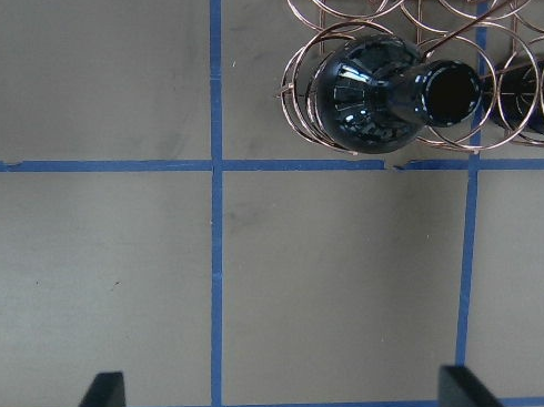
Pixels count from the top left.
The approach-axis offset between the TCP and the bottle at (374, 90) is 13 cm.
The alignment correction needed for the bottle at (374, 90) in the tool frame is 6 cm to the right and 10 cm up.
